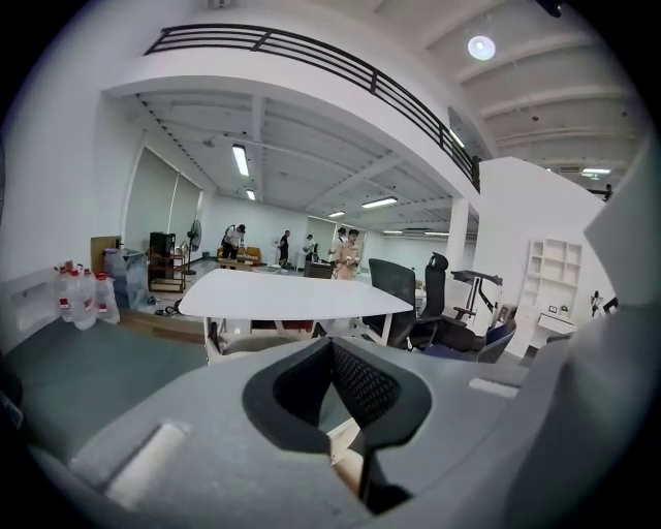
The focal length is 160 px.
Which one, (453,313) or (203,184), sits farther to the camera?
(203,184)

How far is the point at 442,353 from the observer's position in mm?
862

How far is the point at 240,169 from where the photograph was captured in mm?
2550

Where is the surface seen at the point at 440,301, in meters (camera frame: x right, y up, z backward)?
(1.156, -0.414, -1.393)

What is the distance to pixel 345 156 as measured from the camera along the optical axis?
2.348 m

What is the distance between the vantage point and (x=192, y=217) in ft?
12.917

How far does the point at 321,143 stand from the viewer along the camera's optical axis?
206.6cm

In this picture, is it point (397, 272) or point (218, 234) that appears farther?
point (218, 234)

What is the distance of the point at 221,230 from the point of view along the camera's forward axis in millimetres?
4589

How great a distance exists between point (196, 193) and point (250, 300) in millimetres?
5536

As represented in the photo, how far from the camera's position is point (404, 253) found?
201.68 inches

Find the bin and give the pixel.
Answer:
(349, 455)

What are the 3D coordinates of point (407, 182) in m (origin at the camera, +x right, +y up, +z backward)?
(1.589, 1.600, -2.773)

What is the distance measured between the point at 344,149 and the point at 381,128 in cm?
97.7

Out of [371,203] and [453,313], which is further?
[371,203]

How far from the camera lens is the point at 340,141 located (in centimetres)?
195.3

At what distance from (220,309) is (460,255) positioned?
10.462 feet

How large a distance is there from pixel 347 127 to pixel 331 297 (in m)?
2.095
